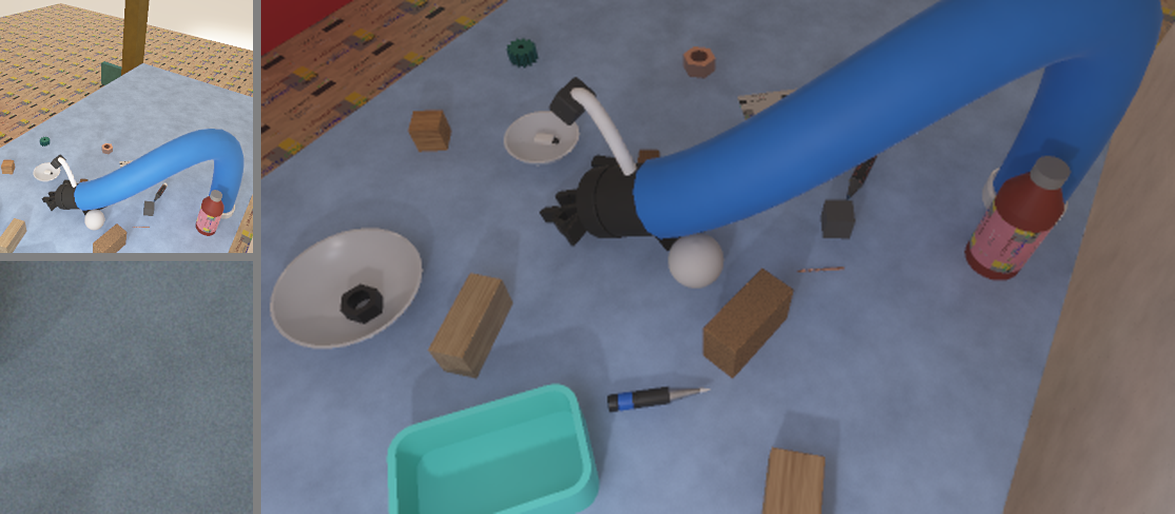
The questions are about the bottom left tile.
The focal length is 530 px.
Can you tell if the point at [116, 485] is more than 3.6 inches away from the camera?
Yep
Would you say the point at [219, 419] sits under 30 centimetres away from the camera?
Yep
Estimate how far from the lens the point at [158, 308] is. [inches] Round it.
9 inches
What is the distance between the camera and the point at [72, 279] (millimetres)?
248 millimetres
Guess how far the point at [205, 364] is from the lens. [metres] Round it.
0.20 metres
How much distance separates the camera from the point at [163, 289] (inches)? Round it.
9 inches
